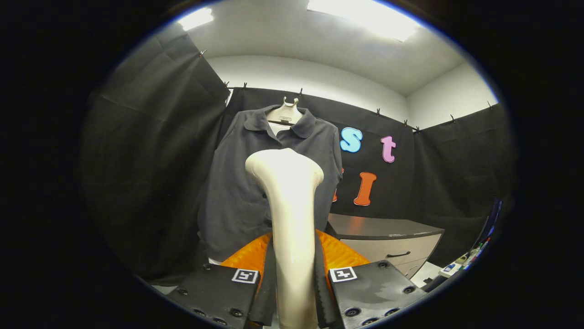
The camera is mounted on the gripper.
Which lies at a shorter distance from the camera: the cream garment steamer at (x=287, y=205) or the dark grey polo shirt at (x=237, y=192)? cream garment steamer
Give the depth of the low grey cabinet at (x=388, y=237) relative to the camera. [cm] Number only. 37.4
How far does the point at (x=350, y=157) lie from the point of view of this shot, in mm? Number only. 1208
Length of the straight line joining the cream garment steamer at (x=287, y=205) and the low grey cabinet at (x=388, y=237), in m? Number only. 0.456
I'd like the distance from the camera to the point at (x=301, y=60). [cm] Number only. 213.3
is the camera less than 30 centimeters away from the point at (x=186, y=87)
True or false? False
